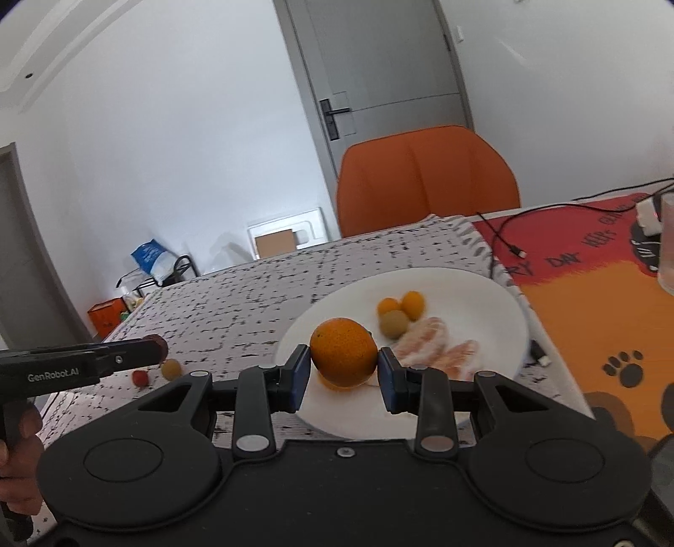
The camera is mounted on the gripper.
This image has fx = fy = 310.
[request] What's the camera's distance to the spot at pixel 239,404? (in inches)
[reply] Roughly 2.8in
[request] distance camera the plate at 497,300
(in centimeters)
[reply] Roughly 24.6cm
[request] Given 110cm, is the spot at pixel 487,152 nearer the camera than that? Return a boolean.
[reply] True
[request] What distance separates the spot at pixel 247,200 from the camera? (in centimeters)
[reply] Roughly 175.8cm
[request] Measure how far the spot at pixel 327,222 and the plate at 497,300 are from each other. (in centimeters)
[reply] Roughly 161.2cm
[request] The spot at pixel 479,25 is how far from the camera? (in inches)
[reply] Roughly 36.7in
